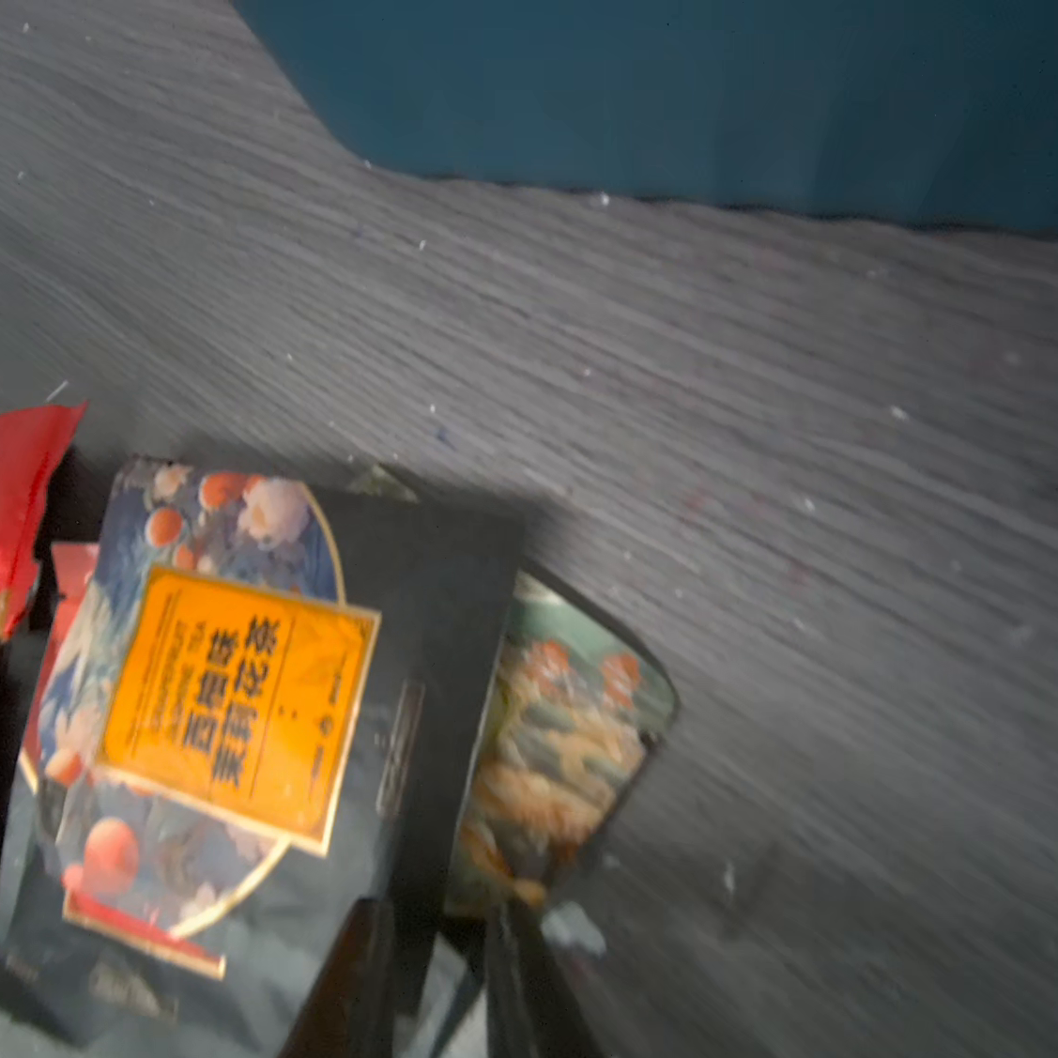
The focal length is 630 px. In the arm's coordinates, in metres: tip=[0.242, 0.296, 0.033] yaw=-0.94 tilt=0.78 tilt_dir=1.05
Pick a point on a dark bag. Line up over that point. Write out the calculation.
Dark bag: pixel (245, 702)
Where the gripper would land: (462, 926)
Offset right in the picture ≈ -0.035 m
Offset up in the picture ≈ 0.030 m
Picture right, in the arm's axes = (cos(yaw), sin(yaw)) = (cos(-0.94), sin(-0.94)) = (0.590, -0.808)
Picture up, in the arm's axes = (-sin(yaw), cos(yaw)) = (0.808, 0.590)
Move = offset right × picture right + offset up × picture up = -0.035 × (0.590, -0.808) + 0.030 × (0.808, 0.590) = (0.004, 0.046) m
Goal = tip + move = (0.242, 0.296) + (0.004, 0.046) = (0.246, 0.342) m
Length of the move = √(0.004² + 0.046²) = 0.046 m
Lined up before moving (within 0.02 m)? 0.046 ≥ 0.02, so no
